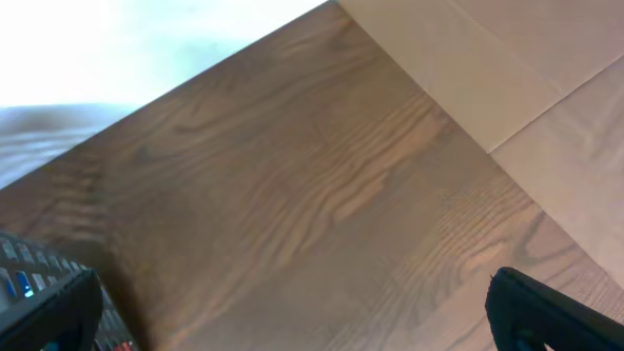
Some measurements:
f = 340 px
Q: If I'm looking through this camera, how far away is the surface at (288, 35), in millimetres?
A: 638
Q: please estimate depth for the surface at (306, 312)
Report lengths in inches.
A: 18.9
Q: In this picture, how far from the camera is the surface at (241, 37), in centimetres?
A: 59.7
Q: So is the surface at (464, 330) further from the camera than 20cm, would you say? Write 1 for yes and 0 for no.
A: 1
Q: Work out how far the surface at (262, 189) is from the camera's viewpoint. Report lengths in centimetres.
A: 53.7
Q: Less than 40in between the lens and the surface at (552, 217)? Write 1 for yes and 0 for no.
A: 1
